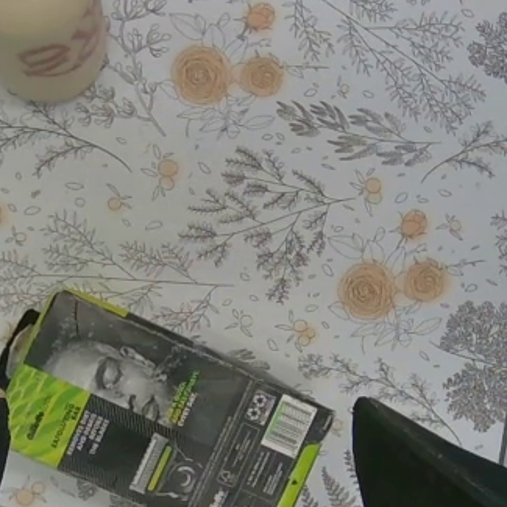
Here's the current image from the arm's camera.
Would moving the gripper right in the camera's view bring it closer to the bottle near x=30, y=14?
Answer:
No.
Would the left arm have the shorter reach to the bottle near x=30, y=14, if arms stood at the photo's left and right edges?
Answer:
Yes.
